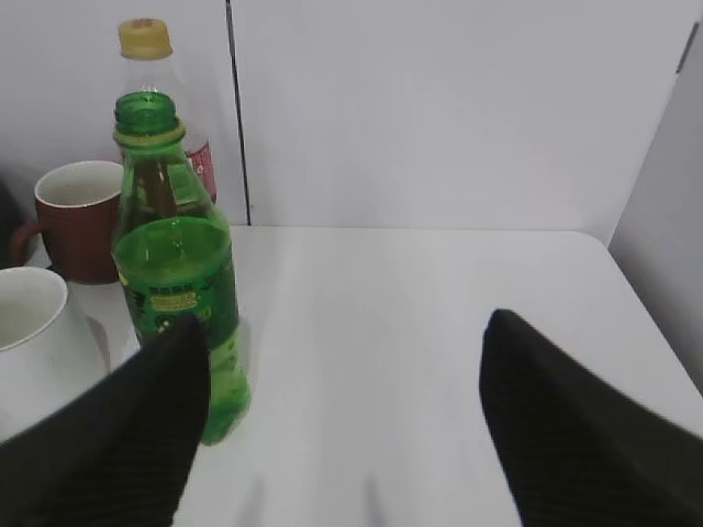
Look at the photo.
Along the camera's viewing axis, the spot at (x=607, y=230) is 65.1cm out.
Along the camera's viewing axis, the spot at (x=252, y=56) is 51.8cm out.
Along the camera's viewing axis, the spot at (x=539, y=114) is 56.2cm out.
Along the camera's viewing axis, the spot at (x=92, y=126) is 56.7cm out.
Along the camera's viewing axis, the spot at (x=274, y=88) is 53.8cm out.
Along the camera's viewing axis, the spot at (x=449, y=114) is 56.1cm out.
